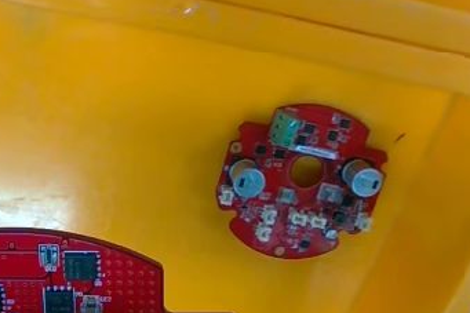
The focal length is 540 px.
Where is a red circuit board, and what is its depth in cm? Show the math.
Pixel: (301, 197)
Opposite edges: (280, 257), (321, 105)
Apparent size = sqrt((321 - 280)^2 + (257 - 105)^2) = 157 px
Physical size ≈ 9.1 cm
Distance from the camera = focal length * physical size / apparent size = 540 * 9.1 / 157 = 31.3 cm
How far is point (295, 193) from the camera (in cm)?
29.8
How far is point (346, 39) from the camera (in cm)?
20.4
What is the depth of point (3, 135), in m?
0.293
